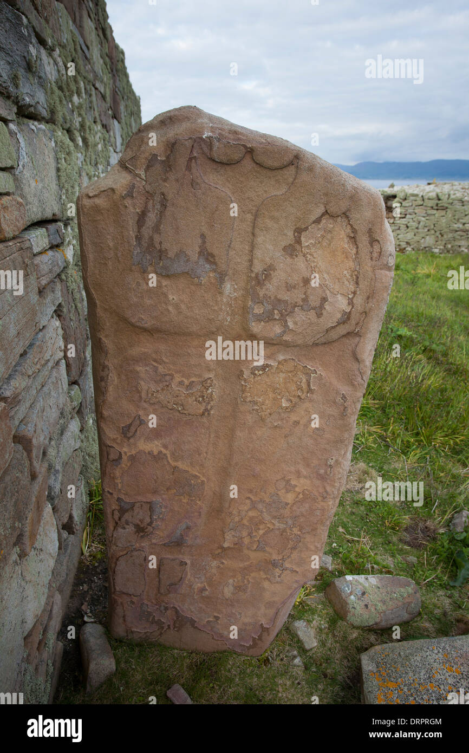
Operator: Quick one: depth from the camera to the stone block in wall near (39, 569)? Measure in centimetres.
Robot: 156.5 centimetres
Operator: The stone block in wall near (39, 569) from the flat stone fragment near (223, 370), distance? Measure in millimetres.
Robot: 695 millimetres
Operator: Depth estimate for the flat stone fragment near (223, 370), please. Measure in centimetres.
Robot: 148.9 centimetres
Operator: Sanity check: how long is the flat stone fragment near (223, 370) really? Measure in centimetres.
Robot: 126.2 centimetres
